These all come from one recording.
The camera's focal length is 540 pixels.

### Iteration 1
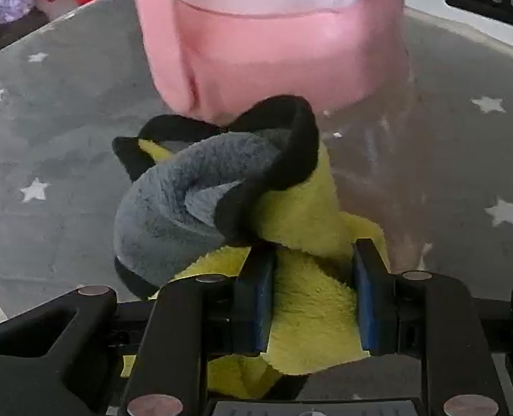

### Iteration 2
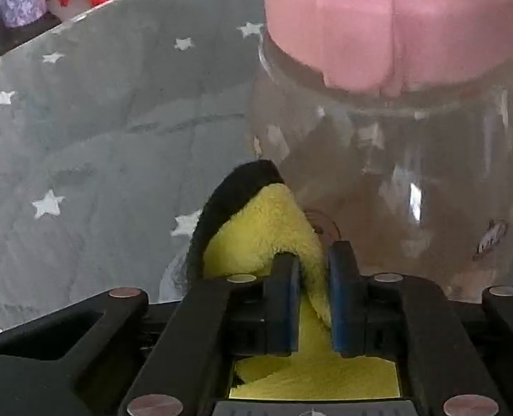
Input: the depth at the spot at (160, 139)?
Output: roughly 362 mm
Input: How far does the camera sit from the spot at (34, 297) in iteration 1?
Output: roughly 306 mm
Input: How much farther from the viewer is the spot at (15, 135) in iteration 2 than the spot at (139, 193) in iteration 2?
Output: roughly 56 mm
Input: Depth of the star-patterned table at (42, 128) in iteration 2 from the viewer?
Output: roughly 387 mm
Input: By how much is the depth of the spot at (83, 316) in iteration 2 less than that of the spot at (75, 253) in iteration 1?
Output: 236 mm
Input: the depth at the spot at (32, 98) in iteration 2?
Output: roughly 416 mm
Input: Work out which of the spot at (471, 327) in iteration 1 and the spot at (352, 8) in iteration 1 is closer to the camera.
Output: the spot at (471, 327) in iteration 1
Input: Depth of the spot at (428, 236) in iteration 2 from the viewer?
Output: roughly 168 mm
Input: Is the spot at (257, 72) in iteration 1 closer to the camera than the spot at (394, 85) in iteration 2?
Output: no
